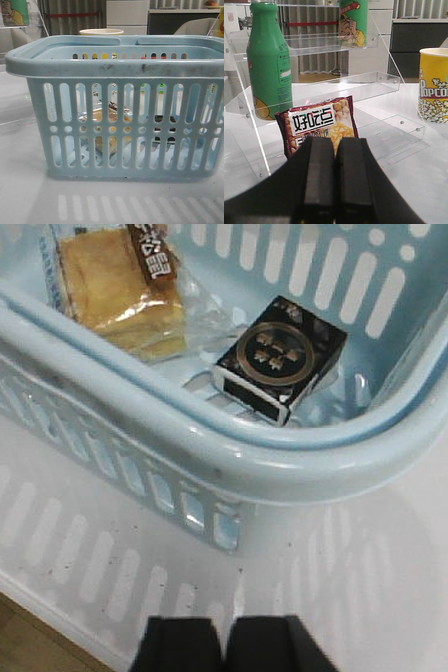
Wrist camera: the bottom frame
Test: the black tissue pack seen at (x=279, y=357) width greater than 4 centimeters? yep
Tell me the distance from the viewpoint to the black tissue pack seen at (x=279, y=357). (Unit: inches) about 14.6 inches
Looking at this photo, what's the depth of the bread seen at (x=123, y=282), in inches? about 13.9 inches
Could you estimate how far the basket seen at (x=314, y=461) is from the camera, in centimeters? about 16.3 centimeters
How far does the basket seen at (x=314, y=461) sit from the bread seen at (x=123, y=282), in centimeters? about 23.7 centimeters
